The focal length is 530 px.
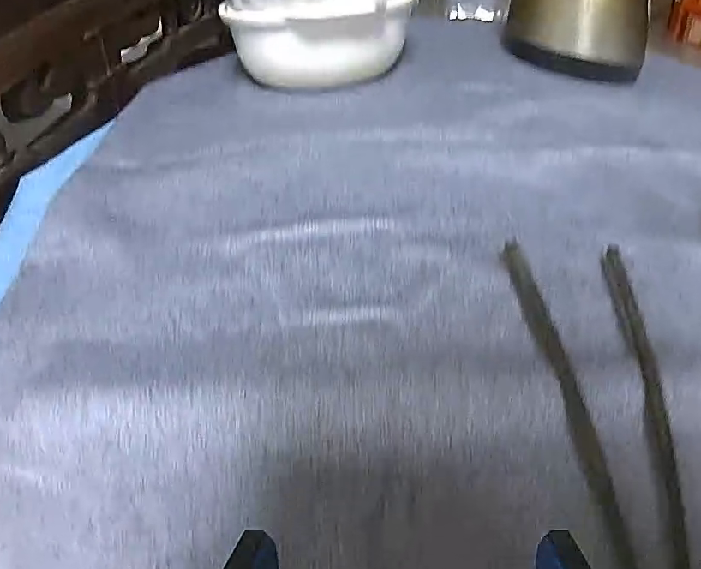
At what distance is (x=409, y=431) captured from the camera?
196 mm

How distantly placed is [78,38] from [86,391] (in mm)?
385

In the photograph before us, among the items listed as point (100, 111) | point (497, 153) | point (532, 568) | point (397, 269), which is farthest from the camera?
point (100, 111)

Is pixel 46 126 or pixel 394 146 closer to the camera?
pixel 394 146

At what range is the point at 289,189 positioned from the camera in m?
0.325

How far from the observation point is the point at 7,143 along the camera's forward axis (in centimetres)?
37.3

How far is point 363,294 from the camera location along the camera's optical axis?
0.253m

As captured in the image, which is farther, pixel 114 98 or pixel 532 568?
pixel 114 98

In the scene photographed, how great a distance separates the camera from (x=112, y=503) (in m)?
0.181

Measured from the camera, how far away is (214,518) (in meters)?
0.175

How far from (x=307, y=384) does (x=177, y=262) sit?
0.382 ft

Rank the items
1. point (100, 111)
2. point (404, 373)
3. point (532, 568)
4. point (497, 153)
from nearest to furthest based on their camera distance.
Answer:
point (532, 568), point (404, 373), point (497, 153), point (100, 111)

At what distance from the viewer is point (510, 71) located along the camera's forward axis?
482 mm

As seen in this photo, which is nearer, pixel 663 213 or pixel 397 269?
pixel 397 269

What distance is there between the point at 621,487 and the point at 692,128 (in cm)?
39.8

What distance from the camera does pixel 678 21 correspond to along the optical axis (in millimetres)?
3091

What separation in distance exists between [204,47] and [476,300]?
611mm

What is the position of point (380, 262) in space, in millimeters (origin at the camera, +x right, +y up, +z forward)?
(15, 11, 269)

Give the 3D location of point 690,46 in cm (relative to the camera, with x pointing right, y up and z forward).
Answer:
(228.5, 186.6, 291.7)

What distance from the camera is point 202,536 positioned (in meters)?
0.170

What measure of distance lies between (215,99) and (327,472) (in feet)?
1.244

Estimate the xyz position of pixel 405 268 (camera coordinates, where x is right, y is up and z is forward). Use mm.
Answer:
(28, 8, 265)

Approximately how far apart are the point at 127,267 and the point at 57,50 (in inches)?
11.17
